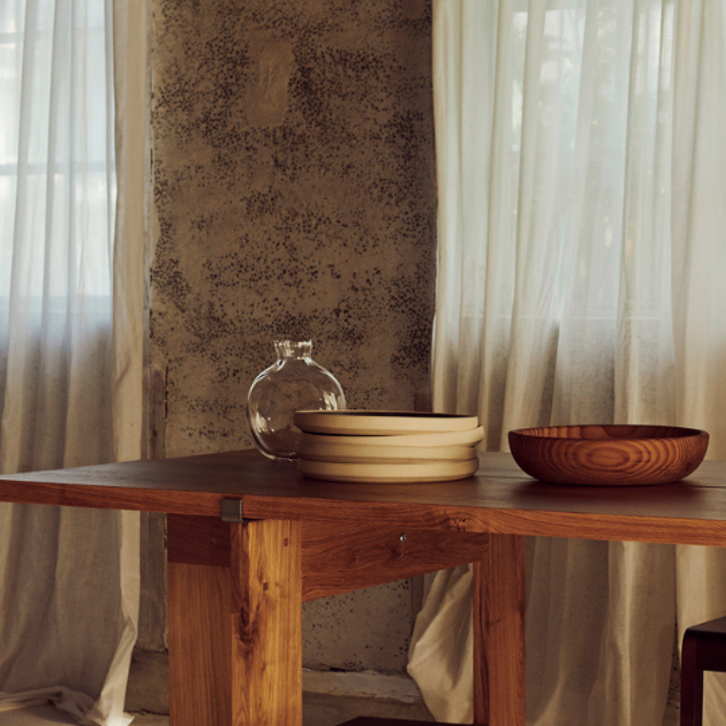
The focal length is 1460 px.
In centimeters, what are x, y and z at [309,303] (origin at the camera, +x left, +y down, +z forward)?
(15, -16, 410)

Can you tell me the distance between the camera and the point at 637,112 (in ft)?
11.6

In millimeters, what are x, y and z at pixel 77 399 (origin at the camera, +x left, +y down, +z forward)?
(808, 105, 4276)

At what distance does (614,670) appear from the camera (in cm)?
350

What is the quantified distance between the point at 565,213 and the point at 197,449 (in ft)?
4.29

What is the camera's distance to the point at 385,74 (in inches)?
157

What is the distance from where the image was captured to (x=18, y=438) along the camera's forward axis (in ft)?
14.3

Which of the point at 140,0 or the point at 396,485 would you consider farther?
the point at 140,0

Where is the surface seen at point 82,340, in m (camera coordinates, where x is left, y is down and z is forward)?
(0.80, -0.06, 4.29)

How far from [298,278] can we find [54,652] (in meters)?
1.29

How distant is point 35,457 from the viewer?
436 centimetres

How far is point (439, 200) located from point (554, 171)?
1.00 feet

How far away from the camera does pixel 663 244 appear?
3.54m

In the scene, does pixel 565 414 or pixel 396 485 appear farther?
pixel 565 414

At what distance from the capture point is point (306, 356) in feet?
7.94

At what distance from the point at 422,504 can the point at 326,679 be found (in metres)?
2.35

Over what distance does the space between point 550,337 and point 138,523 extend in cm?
130

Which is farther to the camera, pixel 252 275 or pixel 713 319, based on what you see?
pixel 252 275

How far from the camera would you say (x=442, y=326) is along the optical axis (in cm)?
374

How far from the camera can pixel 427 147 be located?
393 centimetres

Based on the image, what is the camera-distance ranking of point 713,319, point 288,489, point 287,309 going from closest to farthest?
point 288,489, point 713,319, point 287,309

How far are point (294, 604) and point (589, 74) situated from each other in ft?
6.26

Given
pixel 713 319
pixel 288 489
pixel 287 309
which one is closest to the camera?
pixel 288 489
